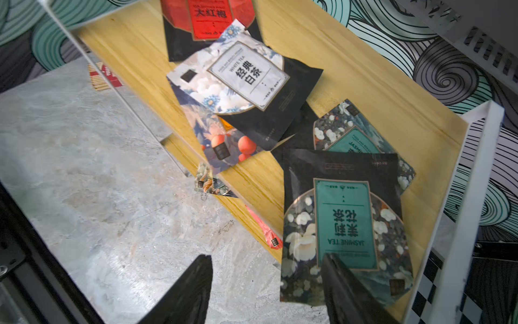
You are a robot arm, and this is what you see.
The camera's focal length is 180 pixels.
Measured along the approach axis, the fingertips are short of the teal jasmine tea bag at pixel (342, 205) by 3.7 centimetres.
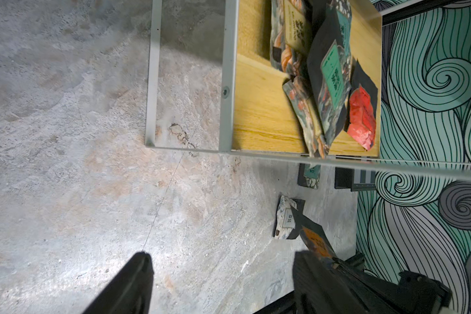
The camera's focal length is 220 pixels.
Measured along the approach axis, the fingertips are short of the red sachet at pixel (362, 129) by 16.9 centimetres.
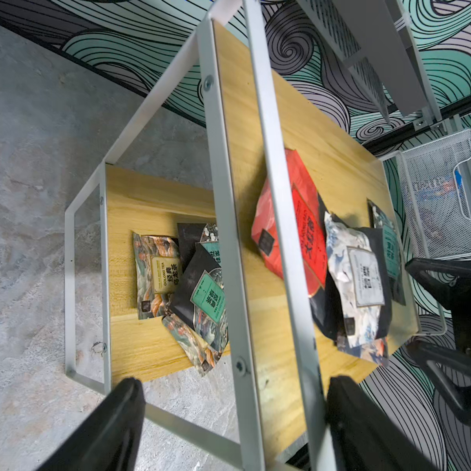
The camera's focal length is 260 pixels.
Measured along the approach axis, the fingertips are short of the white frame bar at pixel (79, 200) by 25.9 centimetres.
